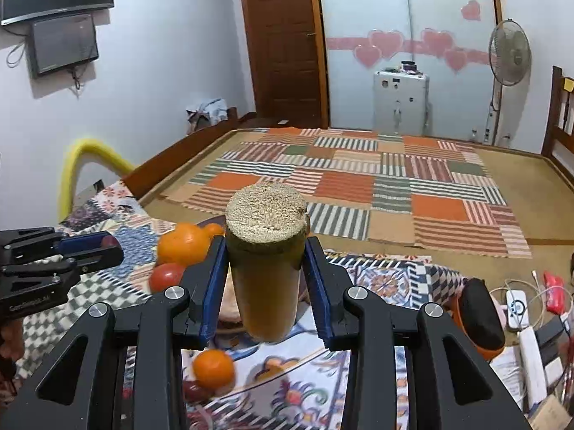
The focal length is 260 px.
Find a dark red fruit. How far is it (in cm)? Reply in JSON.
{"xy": [195, 391], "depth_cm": 15.5}
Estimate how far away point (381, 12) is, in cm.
148.2
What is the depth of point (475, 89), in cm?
139.6
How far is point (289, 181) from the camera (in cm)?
87.3
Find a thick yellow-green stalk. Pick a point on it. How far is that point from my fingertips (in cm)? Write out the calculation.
Where the fingertips would meet: pixel (264, 253), depth ≈ 12.9 cm
Thick yellow-green stalk: pixel (266, 281), depth ≈ 10.6 cm
Forward = object depth - fingertip depth = 10.6 - 12.9 = -2.3 cm
Right of the fingertips ≈ 0.1 cm
Down from the fingertips ≈ 0.6 cm
Straight-line distance = √(forward² + right² + down²) = √((-2.3)² + 0.1² + 0.6²) = 2.4 cm
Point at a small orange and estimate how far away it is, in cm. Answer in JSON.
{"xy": [213, 368], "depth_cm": 16.4}
